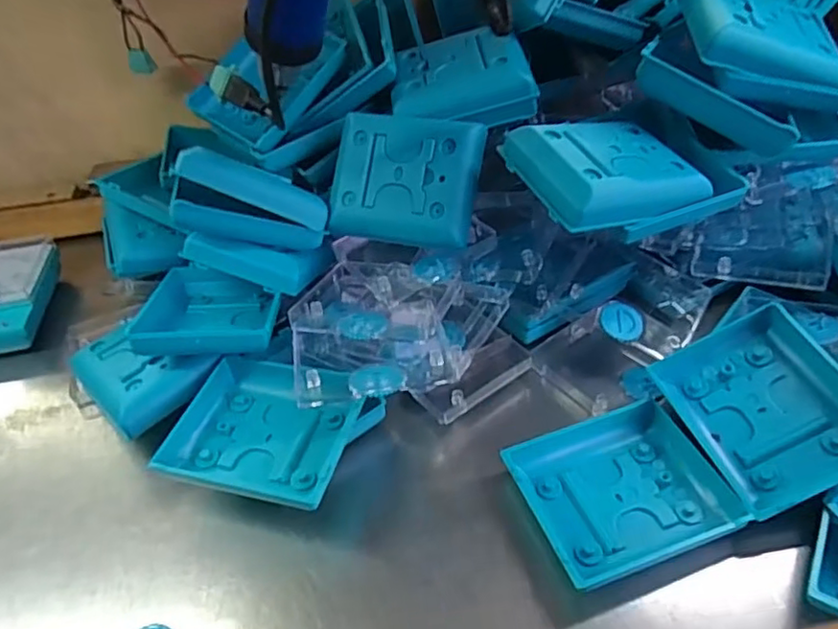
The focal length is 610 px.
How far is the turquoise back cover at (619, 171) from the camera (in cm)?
39.7
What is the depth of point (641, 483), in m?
0.361
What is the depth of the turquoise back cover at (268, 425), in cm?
39.7
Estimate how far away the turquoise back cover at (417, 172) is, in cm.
44.7
